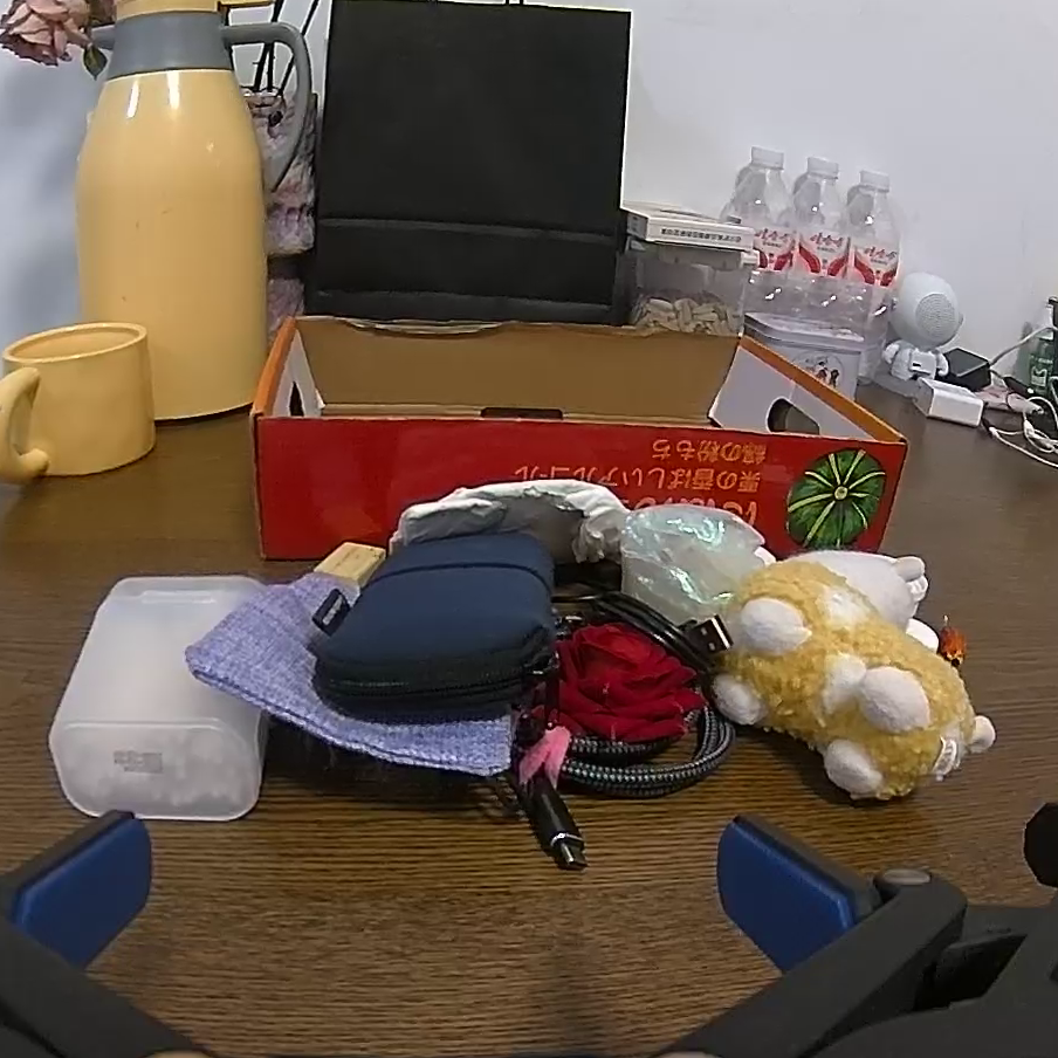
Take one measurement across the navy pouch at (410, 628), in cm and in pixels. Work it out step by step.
Physical size ≈ 7.1 cm
Endpoints: (320, 631), (553, 624)
Apparent size = √((553 - 320)² + (631 - 624)²) = 233 px
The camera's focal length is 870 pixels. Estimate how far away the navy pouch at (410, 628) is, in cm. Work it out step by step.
Depth = focal length · physical size / apparent size = 870 · 7.1 / 233 = 26.5 cm
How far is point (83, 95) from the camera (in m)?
0.695
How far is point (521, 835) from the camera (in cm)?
26.2
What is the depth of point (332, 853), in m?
0.252
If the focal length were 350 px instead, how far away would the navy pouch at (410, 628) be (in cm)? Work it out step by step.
Depth = focal length · physical size / apparent size = 350 · 7.1 / 233 = 10.7 cm
